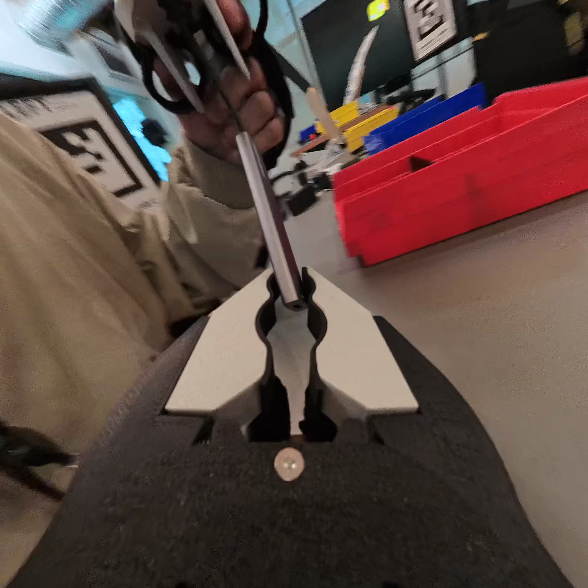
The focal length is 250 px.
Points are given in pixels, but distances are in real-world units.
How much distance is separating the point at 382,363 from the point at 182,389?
59 millimetres

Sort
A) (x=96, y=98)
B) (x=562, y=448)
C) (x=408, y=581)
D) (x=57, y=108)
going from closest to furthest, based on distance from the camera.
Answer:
(x=408, y=581) → (x=562, y=448) → (x=57, y=108) → (x=96, y=98)

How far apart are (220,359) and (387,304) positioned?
23.9cm

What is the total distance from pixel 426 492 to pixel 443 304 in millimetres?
236

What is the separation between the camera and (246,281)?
363mm

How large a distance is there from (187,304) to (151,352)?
4.14 inches

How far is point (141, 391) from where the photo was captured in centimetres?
6.8

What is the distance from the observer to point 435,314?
0.788 feet

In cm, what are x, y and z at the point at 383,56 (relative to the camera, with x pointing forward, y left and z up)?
(287.5, -104.8, 276.8)

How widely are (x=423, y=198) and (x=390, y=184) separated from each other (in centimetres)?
4.5

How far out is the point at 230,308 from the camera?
9.9 centimetres

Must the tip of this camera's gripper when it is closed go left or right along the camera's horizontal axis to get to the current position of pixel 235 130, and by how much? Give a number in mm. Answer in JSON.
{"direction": "left", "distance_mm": 50}

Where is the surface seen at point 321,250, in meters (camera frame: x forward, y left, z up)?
(0.474, -0.053, 0.084)

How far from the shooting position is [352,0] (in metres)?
2.69

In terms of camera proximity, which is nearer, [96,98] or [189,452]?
[189,452]

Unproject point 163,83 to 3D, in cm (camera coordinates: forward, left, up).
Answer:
(17.9, 9.4, 15.2)

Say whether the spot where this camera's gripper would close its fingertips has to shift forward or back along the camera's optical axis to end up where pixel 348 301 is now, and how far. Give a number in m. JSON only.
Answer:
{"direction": "back", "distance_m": 0.049}

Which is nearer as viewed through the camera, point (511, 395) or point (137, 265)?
point (511, 395)

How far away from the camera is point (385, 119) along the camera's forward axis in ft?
4.33

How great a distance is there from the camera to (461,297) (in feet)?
0.80

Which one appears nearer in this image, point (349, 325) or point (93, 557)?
point (93, 557)

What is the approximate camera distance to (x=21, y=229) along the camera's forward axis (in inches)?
8.88

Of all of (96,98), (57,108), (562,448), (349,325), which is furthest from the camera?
(96,98)

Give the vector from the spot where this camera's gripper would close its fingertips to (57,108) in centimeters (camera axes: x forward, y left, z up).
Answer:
(31.4, 44.7, 33.5)

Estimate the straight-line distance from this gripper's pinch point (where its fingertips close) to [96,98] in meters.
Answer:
0.67

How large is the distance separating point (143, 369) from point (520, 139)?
0.47m

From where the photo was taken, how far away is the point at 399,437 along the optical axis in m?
0.06
